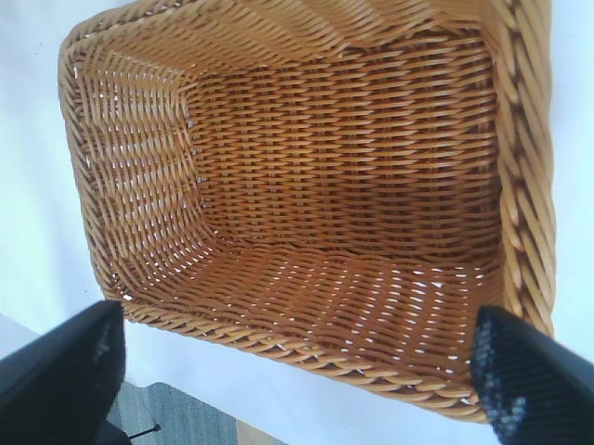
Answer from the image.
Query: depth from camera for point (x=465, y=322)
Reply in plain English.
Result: It's about 0.220 metres away.
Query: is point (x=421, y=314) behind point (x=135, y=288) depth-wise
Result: No
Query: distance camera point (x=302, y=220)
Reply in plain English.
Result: About 0.314 metres.
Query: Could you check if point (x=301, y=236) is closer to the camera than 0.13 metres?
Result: No
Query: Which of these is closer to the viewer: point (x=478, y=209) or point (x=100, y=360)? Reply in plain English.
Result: It's point (x=100, y=360).
